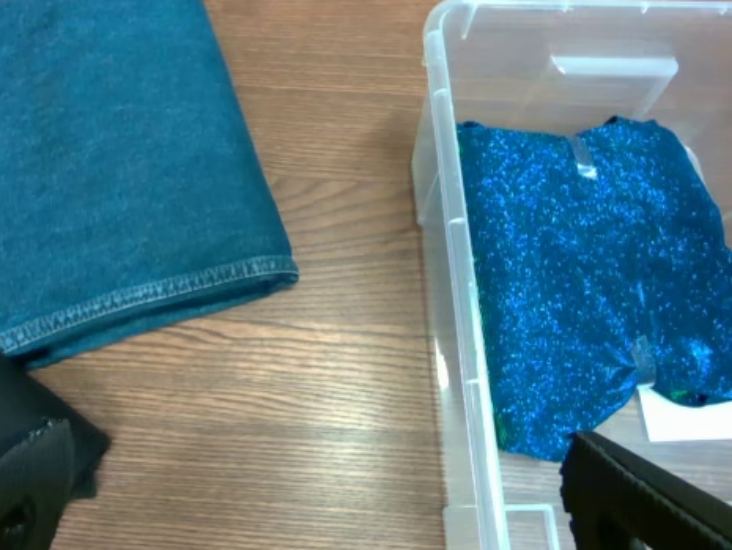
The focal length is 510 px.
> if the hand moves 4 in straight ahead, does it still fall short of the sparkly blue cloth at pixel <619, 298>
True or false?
true
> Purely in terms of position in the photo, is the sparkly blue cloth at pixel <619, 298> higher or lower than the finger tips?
higher
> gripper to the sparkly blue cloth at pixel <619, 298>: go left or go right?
right
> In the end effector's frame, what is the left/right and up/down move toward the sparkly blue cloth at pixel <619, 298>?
7.8 in to the right / 3.6 in down
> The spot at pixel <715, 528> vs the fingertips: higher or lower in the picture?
lower
